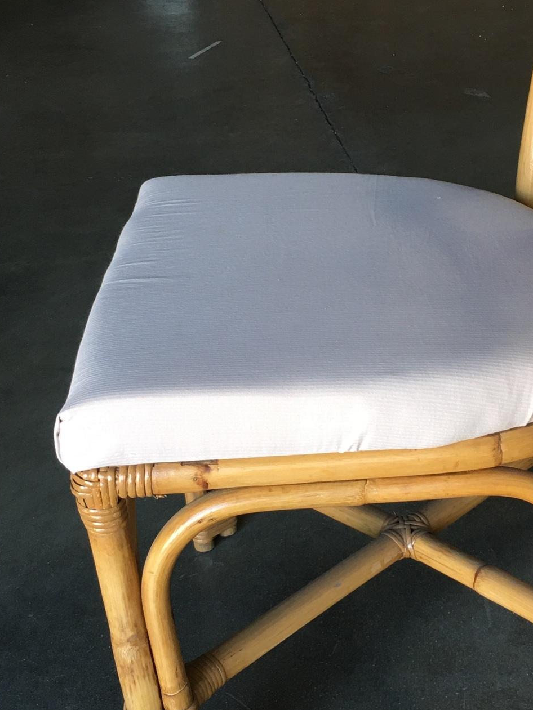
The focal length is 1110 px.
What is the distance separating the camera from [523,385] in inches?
32.4

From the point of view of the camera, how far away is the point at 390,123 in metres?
2.66

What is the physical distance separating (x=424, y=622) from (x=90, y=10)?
3135mm

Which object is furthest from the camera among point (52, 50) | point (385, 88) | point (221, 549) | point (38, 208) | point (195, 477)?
point (52, 50)

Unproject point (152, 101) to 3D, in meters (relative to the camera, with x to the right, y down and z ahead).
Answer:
(-0.30, -0.68, 3.00)

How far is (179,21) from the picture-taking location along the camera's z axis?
12.1 ft

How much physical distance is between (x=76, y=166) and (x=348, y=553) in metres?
1.55

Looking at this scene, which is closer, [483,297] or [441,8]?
[483,297]

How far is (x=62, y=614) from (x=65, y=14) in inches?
117

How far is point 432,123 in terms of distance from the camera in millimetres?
2640

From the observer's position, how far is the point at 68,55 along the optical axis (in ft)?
11.3

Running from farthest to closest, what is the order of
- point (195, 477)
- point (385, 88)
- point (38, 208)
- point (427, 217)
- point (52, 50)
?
point (52, 50)
point (385, 88)
point (38, 208)
point (427, 217)
point (195, 477)

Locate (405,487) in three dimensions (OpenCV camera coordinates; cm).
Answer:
(11, 10, 85)

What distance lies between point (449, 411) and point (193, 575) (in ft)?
2.03

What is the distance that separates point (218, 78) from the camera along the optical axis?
3123 mm

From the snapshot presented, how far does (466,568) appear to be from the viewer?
1.05 m

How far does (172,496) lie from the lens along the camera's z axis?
1519mm

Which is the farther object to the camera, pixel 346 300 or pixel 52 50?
pixel 52 50

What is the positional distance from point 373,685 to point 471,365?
1.56ft

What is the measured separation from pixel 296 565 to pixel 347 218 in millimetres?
488

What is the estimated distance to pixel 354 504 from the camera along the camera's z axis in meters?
0.88

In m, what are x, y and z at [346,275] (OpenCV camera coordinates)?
(0.07, -0.07, 0.92)
